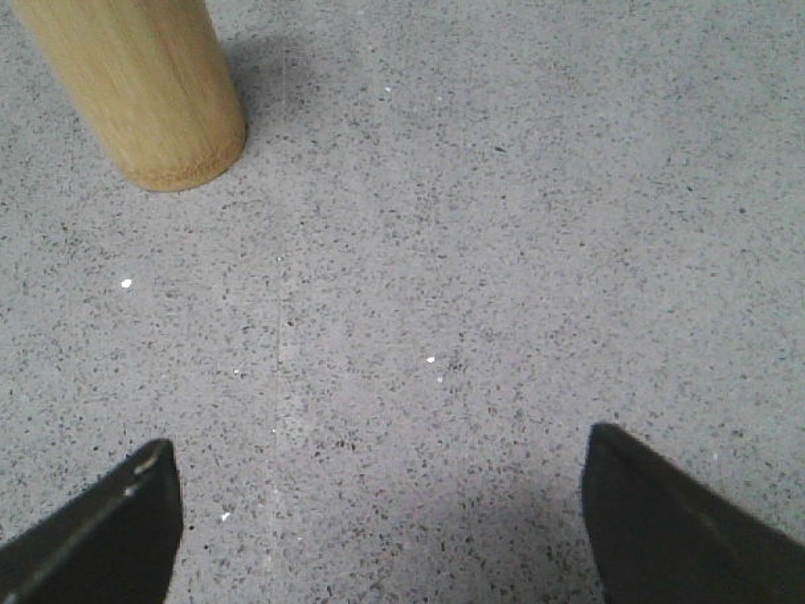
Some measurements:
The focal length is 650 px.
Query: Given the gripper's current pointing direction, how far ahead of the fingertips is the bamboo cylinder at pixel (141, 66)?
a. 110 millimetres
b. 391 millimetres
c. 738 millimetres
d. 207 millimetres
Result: d
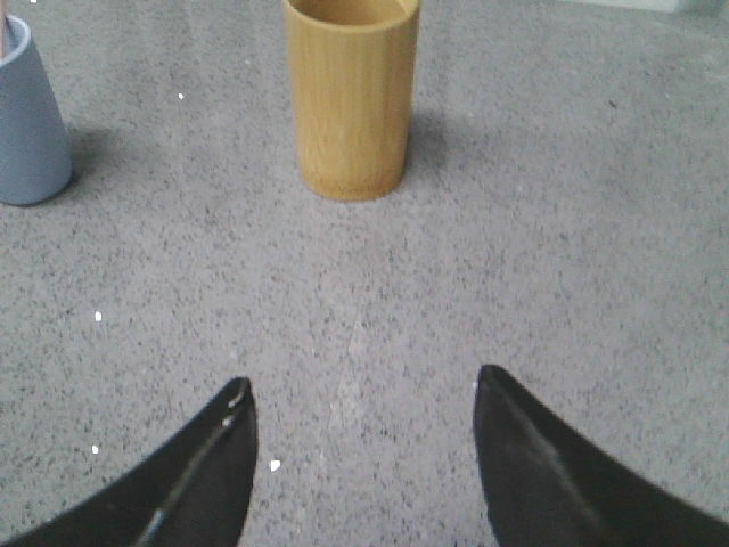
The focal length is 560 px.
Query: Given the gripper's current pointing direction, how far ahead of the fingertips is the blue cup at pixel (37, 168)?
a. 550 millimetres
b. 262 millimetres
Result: b
